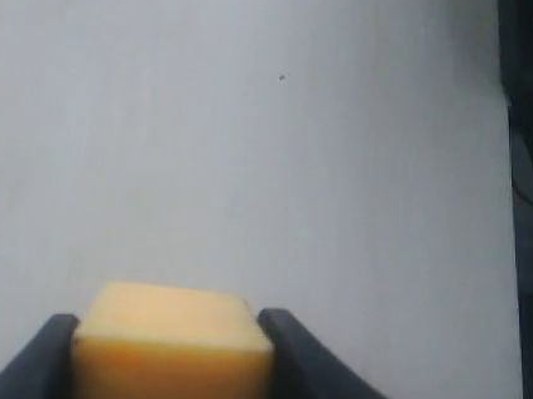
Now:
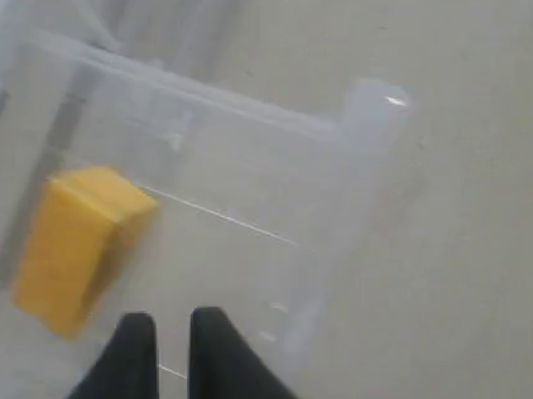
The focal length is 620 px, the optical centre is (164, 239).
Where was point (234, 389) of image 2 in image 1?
on the gripper
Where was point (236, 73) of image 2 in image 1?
out of view
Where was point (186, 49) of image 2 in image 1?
out of view
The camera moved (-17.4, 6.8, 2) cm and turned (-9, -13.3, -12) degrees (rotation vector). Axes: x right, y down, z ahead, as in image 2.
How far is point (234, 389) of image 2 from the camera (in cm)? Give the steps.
Same point in image 1: it moves with the camera, so can't triangulate
Depth by eye ≈ 9.3 cm
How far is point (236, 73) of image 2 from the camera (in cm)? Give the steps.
Same point in image 1: out of view, so can't triangulate
Depth by eye ≈ 43.5 cm
